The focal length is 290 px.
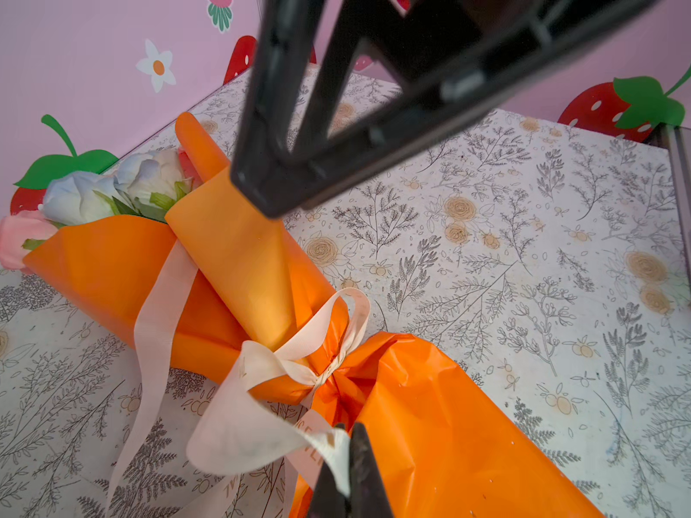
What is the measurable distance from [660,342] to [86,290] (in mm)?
489

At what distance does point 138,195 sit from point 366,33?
0.273 m

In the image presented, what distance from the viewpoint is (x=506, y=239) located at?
0.333 meters

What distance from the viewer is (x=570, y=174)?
39.2 cm

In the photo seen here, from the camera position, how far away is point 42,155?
0.385m

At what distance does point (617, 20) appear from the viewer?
1.79 inches

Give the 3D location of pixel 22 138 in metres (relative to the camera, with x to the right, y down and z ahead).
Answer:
(-0.391, -0.137, 0.364)

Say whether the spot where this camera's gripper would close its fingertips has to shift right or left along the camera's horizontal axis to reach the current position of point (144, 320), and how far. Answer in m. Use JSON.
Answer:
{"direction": "left", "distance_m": 0.140}

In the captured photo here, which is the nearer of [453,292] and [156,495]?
[156,495]

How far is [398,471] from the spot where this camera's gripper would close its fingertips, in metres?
0.087

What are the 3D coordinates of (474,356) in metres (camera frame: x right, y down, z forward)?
(0.118, 0.084, 0.259)

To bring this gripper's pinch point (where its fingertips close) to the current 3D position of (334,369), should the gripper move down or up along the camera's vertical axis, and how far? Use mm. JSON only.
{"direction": "down", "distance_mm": 22}

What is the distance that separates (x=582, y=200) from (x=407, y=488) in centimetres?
39.0

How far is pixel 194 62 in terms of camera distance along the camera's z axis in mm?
525

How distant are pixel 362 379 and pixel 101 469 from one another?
211 mm

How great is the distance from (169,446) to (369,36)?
0.286 m

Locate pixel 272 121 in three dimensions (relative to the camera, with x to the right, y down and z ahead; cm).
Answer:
(-1.6, -2.8, 6.6)

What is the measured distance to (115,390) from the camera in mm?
251

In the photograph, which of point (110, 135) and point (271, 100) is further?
point (110, 135)

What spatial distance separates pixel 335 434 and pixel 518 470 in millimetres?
147

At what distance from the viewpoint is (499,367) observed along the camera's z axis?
253mm

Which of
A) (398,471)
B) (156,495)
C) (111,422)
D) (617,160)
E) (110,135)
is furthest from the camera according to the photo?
(110,135)

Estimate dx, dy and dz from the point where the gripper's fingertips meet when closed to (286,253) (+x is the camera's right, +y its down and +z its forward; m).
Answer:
(-0.043, -0.058, 0.118)

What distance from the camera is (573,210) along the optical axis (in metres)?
0.356

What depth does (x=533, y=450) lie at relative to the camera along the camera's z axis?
171 millimetres

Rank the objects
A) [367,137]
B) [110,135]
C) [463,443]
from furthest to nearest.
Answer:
1. [110,135]
2. [463,443]
3. [367,137]

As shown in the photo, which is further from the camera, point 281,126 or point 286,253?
point 286,253
